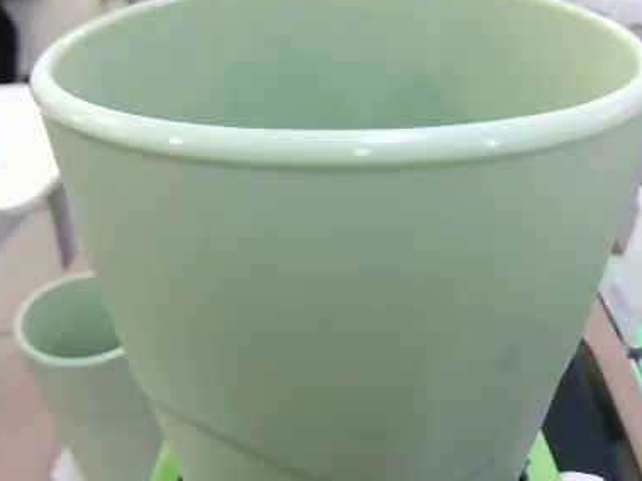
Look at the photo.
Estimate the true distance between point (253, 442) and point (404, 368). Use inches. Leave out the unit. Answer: 0.9
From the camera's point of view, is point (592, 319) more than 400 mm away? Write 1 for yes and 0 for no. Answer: 1
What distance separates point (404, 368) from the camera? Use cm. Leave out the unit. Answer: 6.4
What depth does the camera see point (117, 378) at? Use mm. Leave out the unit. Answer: 324
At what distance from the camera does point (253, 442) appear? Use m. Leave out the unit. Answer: 0.074
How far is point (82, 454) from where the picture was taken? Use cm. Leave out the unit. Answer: 36.2
